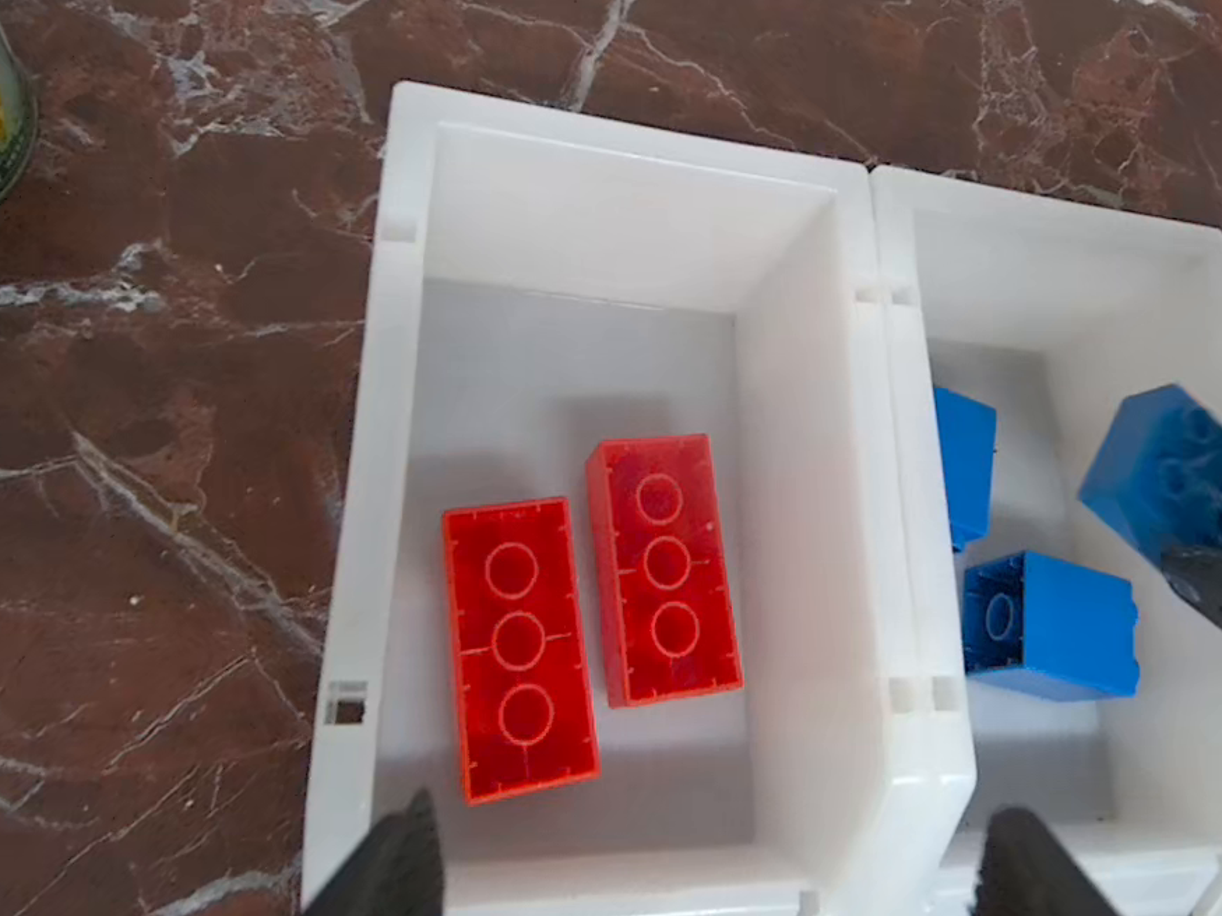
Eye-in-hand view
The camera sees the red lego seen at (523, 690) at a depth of 0.230 m.
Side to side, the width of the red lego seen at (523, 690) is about 0.031 m.
